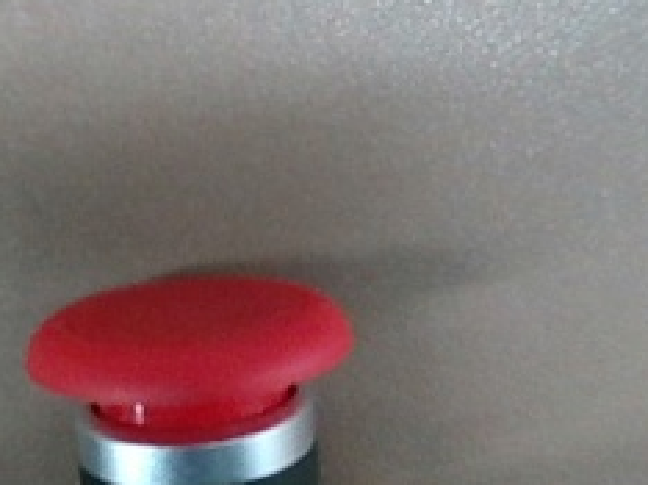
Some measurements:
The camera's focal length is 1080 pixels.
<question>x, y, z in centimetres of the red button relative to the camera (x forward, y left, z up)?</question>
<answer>(12.4, 1.3, -1.0)</answer>
